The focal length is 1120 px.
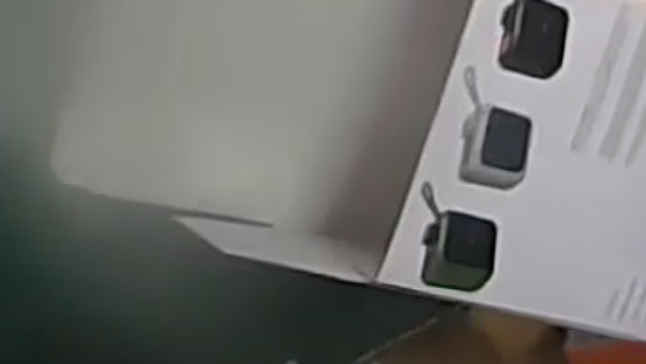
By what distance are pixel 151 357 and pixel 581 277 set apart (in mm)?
187

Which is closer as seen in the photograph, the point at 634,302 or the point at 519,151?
the point at 519,151

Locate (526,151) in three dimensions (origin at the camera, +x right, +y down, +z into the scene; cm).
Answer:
(5.6, -0.9, 32.0)

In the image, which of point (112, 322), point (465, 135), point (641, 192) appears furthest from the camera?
point (112, 322)

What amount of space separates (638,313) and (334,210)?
0.097m

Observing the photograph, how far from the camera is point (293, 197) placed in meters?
0.359

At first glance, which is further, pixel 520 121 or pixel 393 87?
pixel 393 87

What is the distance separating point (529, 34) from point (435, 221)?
0.056 m

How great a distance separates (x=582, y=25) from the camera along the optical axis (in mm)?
315

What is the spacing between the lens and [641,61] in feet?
1.079

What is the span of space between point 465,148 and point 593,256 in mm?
63

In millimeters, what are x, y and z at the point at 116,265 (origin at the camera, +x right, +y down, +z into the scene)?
(-83, 34, 447)

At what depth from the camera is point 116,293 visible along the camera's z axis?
44.7 centimetres

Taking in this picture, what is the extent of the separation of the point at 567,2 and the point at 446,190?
6.1 centimetres

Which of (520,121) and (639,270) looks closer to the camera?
(520,121)

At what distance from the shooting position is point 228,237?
0.358 meters

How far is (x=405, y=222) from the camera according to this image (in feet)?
1.003

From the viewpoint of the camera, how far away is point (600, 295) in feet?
1.145

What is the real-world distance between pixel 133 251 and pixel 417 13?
16.6 centimetres

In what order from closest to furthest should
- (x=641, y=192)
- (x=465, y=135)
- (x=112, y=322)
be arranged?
(x=465, y=135) < (x=641, y=192) < (x=112, y=322)

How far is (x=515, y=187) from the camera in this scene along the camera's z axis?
321 mm

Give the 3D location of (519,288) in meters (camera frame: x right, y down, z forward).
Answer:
(0.055, 0.030, 0.330)

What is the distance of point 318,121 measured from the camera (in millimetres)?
357
